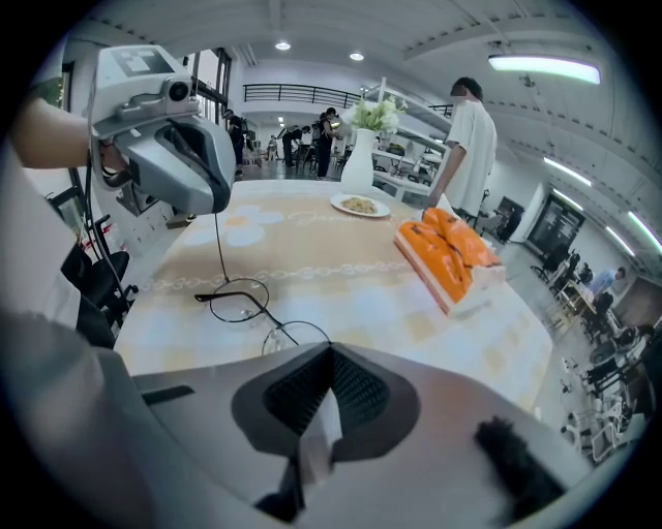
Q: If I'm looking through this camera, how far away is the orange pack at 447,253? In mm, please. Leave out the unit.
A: 164
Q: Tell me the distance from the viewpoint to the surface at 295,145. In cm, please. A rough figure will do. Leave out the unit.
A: 317
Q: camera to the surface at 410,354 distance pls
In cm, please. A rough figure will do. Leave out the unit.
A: 12
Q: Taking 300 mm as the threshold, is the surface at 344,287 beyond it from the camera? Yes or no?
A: no
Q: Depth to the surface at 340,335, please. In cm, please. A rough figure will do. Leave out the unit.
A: 13
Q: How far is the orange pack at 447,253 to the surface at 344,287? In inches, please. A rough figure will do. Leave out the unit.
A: 5
